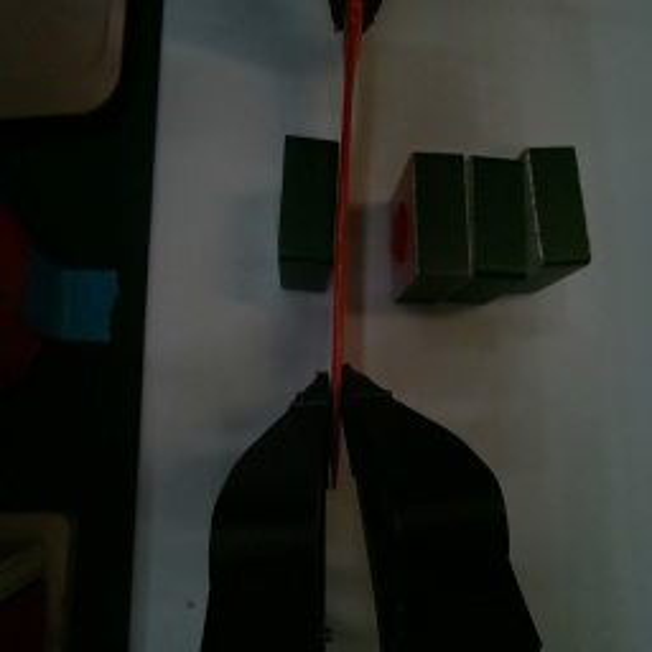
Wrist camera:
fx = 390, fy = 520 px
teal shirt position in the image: no teal shirt in this image
closer one (the white board seen at (217, 332), the point at (403, 518)): point at (403, 518)
the point at (492, 24) observed depth (mm): 192
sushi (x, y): sushi not found
